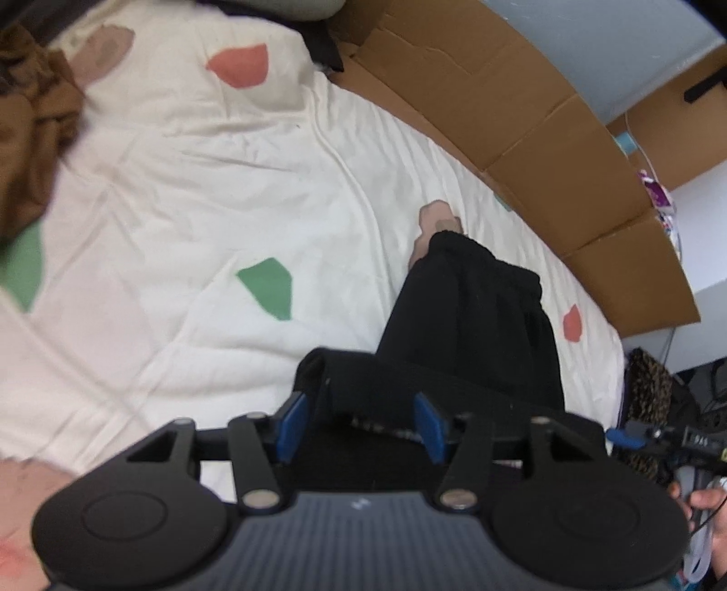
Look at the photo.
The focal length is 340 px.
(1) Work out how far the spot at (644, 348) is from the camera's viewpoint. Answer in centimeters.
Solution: The depth is 52.7 centimeters.
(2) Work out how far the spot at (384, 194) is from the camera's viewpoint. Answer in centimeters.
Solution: The depth is 32.5 centimeters.
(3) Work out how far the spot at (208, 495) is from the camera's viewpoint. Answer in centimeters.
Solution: The depth is 5.5 centimeters.
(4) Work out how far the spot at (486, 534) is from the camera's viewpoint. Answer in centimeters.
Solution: The depth is 4.6 centimeters.
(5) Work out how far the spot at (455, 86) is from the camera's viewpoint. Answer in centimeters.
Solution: The depth is 39.9 centimeters.
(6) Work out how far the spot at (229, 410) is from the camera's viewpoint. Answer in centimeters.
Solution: The depth is 20.4 centimeters.
